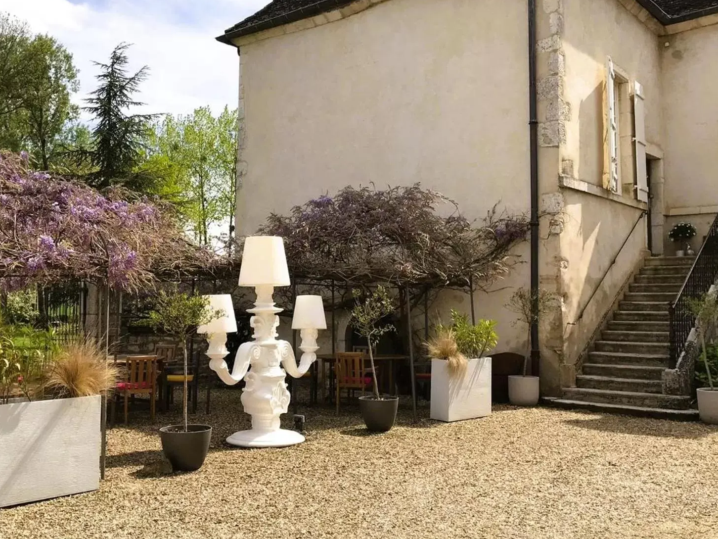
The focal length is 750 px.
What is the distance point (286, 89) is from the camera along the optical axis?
13.0 meters

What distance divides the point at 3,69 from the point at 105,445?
17.7m

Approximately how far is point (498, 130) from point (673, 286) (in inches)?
141

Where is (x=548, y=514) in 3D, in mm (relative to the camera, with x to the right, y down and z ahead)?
(1186, 1538, 4832)

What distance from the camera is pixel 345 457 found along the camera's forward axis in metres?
6.43

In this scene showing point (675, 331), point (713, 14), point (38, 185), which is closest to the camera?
point (38, 185)

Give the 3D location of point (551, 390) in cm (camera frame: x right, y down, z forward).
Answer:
(245, 154, 979)

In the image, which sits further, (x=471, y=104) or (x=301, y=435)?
(x=471, y=104)

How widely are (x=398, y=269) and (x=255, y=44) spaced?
6.84 m

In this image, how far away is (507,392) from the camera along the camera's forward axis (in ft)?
32.4

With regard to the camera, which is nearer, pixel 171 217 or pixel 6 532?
pixel 6 532

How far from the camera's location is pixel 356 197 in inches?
404

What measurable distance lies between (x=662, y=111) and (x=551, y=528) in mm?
10834

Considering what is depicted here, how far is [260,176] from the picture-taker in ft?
43.5

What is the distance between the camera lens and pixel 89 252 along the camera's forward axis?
531 cm

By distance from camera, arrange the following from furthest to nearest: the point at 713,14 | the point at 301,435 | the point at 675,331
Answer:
the point at 713,14 > the point at 675,331 > the point at 301,435

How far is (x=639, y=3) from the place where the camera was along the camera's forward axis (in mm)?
12200

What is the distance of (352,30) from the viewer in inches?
479

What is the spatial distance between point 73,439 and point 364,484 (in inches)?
82.1

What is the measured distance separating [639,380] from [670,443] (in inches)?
94.2

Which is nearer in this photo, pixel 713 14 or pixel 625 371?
pixel 625 371

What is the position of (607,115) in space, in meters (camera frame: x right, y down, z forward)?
(3.54, -2.20, 10.86)

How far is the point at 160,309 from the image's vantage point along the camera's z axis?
6019 millimetres
